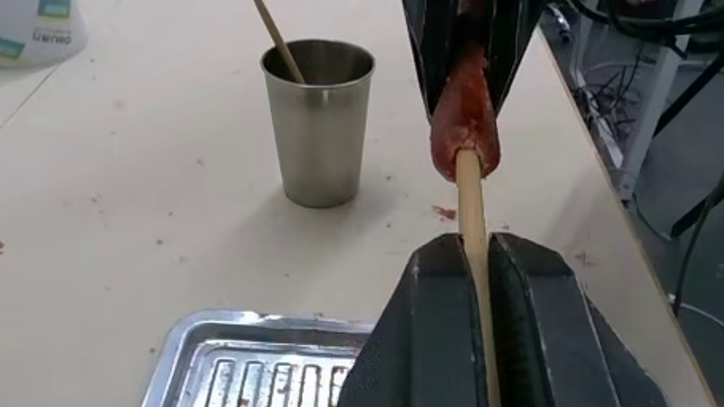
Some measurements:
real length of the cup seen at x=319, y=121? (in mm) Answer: 101 mm.
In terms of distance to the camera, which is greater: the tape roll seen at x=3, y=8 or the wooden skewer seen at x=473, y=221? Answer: The tape roll.
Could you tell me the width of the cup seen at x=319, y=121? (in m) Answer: 0.050 m.
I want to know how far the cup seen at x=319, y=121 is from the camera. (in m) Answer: 0.346 m.
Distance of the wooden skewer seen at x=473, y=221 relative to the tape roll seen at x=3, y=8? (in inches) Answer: 21.4 in.
